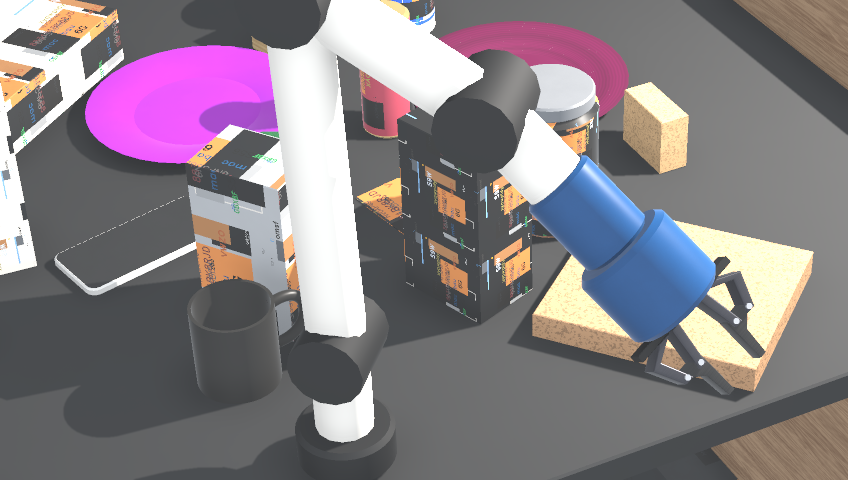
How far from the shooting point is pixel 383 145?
1.90 meters

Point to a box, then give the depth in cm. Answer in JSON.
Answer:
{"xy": [460, 227], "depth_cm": 161.8}

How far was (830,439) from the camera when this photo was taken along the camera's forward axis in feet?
7.19

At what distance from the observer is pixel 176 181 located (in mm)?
1865

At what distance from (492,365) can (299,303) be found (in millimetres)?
173

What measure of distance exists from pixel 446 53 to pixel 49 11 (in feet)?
2.78

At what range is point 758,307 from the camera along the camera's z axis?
1.63m

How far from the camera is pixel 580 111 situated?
1.69 meters

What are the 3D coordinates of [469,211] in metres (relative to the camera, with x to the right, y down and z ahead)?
(0.039, -0.024, 1.599)

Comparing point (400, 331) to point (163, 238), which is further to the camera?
point (163, 238)

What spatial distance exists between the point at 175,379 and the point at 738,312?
0.51 m

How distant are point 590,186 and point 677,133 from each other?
1.737 ft

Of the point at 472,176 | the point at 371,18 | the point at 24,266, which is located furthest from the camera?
the point at 24,266

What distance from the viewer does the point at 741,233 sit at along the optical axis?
1757mm

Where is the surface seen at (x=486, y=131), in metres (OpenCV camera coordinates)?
(0.043, -0.074, 1.294)

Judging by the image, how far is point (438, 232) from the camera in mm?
1644

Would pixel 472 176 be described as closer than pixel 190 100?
Yes

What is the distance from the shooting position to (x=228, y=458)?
5.036 feet
